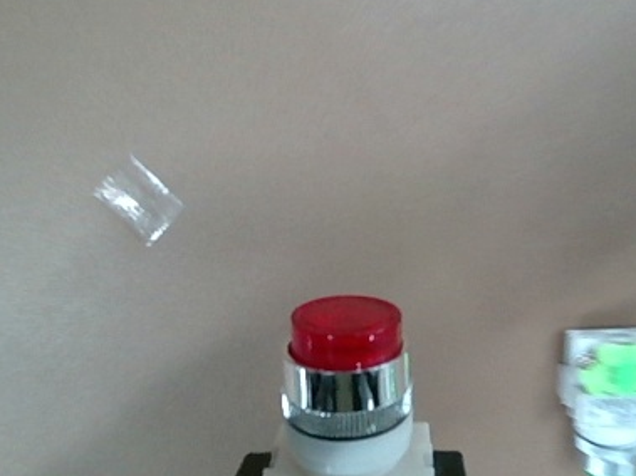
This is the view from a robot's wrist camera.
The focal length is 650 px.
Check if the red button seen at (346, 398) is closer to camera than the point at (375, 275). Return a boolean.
True
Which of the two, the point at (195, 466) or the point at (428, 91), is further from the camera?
The point at (195, 466).
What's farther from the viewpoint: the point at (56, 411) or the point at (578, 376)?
The point at (56, 411).
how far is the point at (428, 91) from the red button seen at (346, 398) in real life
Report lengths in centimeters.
14.9cm.
